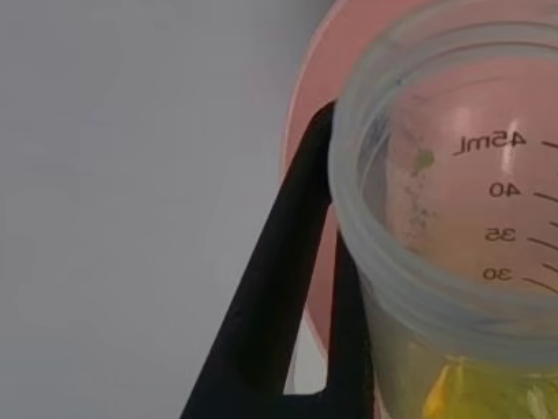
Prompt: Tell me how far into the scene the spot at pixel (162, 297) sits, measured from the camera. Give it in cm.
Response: Maybe 35.3 centimetres.

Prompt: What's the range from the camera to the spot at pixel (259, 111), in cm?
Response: That's 35.3 centimetres.

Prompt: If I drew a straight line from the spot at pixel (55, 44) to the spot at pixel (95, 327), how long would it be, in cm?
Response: roughly 10.6 centimetres

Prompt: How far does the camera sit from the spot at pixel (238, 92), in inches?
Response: Roughly 13.5 inches from the viewpoint.

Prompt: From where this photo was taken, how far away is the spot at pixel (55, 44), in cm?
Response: About 28.9 centimetres from the camera.

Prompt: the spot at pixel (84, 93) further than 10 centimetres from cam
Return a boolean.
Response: true

